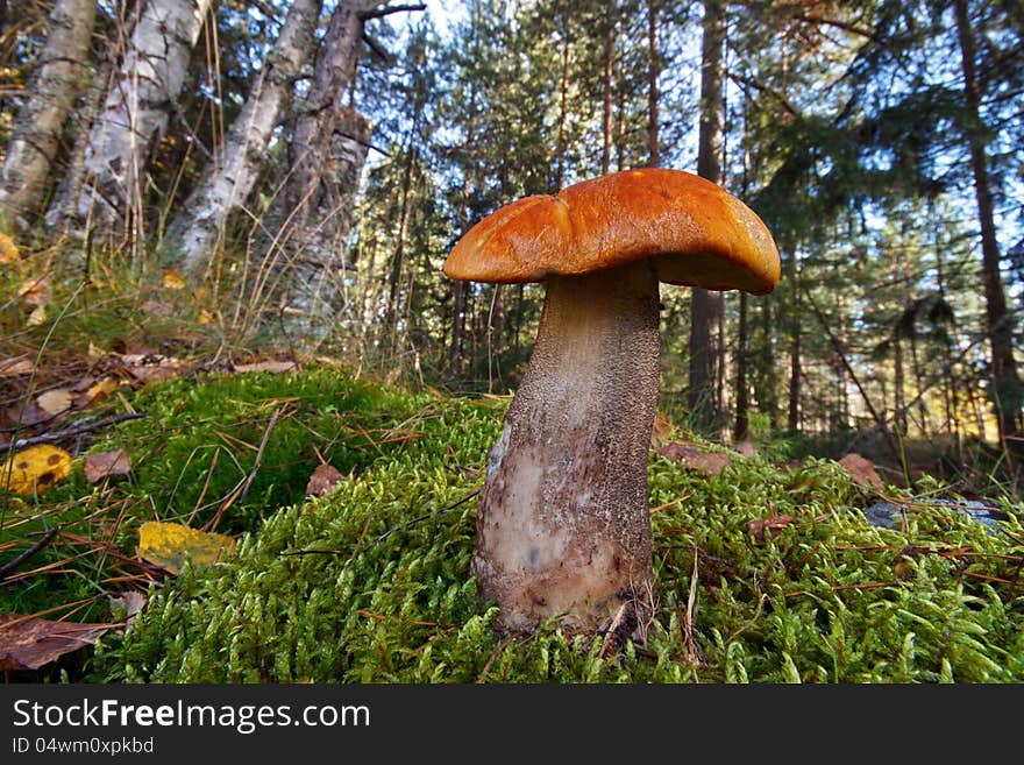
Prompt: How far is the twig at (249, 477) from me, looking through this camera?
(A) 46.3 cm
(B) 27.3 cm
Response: B

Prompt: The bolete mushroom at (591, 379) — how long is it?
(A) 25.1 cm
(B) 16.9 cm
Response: B

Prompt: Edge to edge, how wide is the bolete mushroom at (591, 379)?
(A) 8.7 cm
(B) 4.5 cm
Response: A

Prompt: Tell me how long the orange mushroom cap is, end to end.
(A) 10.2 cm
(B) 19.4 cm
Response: A

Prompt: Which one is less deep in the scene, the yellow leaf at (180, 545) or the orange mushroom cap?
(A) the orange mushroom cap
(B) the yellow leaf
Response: A

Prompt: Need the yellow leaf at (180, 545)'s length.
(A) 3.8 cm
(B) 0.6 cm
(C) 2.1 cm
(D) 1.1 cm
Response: A

